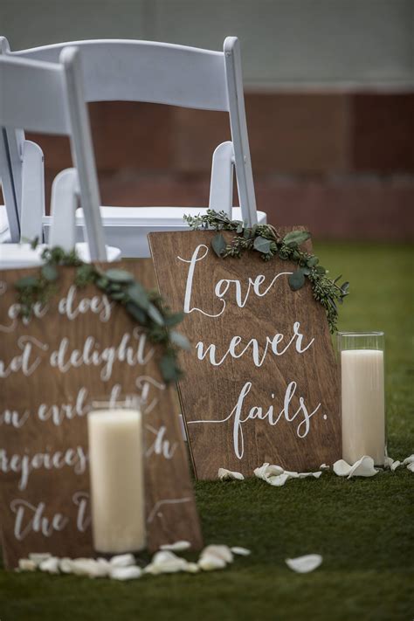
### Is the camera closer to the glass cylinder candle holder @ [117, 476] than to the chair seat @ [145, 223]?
Yep

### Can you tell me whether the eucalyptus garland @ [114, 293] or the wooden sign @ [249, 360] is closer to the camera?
The eucalyptus garland

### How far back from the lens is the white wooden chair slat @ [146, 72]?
2.81 m

